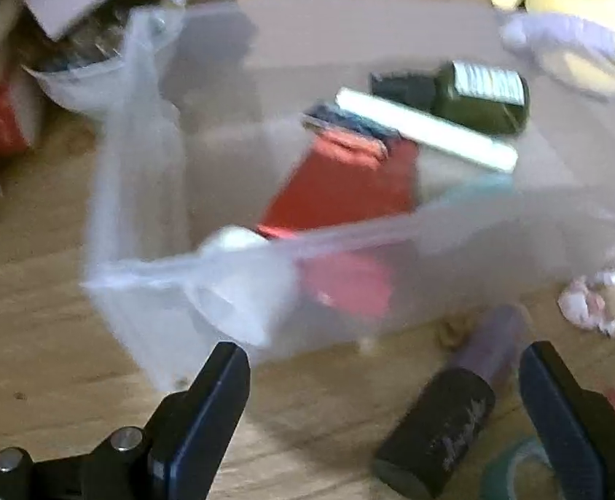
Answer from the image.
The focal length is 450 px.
<question>What's the distance to the point at (144, 326) from the camera position (m)? Leave out the unit.</question>
<answer>0.119</answer>
<question>From the viewpoint of this shot, is the point at (549, 475) under 0.083 m away? Yes or no?</question>
<answer>No</answer>
<question>The point at (159, 0) is how far from the camera (m)? Leave out the unit.</question>
<answer>0.241</answer>
<question>Taking depth into account, what's the distance between the point at (336, 302) and the point at (159, 0) (m)? Leave out the unit.</question>
<answer>0.225</answer>
